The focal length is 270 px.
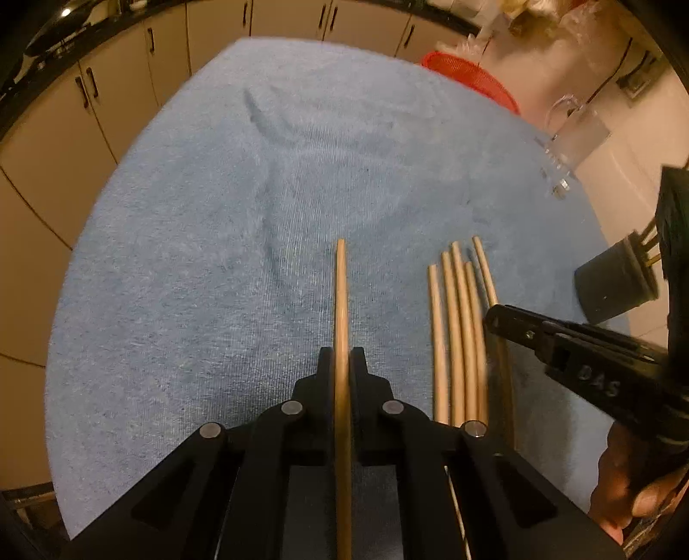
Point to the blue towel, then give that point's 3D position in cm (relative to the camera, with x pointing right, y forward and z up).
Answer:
(241,241), at (-5.8, 14.4, 2.6)

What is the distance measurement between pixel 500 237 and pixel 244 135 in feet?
0.760

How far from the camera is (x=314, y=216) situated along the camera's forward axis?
16.1cm

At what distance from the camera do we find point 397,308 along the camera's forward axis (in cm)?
15.1

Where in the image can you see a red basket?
(470,73)

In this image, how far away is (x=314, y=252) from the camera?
152 mm

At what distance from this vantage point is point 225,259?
5.43 inches

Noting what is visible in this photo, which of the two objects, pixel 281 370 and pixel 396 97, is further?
pixel 396 97

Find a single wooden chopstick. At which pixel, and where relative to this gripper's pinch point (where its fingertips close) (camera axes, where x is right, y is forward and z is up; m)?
(341, 297), offset (0.000, 0.007, 0.029)

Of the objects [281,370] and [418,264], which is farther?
[418,264]

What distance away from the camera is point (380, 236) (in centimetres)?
16.7

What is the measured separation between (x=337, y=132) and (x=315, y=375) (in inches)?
7.75

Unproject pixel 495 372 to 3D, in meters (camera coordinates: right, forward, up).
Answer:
(0.099, 0.144, -0.056)

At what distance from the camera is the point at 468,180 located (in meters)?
0.217

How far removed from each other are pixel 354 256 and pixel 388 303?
34mm

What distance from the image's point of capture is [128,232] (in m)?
0.128

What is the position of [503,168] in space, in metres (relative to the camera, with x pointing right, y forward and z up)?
(0.193, 0.250, 0.141)

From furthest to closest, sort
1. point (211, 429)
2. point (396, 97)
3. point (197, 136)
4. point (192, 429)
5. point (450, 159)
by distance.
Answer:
point (396, 97), point (450, 159), point (197, 136), point (192, 429), point (211, 429)

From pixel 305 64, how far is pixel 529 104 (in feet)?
2.655

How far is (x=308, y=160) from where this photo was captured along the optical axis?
0.587 ft

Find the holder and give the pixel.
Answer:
[616, 284]

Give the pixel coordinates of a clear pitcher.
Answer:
[573, 138]
